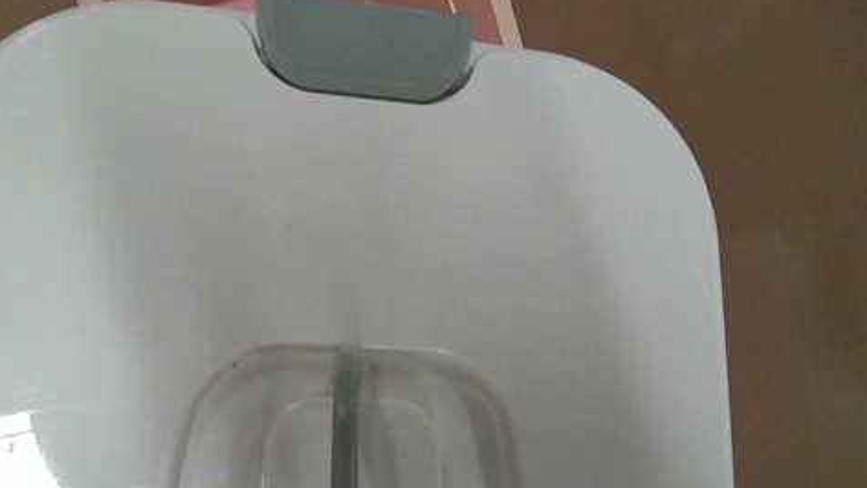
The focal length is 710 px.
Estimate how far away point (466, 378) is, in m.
0.20
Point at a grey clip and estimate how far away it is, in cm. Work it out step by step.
Position in the image: (363, 46)
Endpoints: (256, 34), (470, 64)
Size in the image = sqrt((470 - 256)^2 + (64 - 34)^2) = 216 px
Actual size: about 6.3 cm
Distance = focal length * actual size / size in the image = 710 * 6.3 / 216 = 20.7 cm
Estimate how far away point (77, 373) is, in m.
0.18
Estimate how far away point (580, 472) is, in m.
0.20
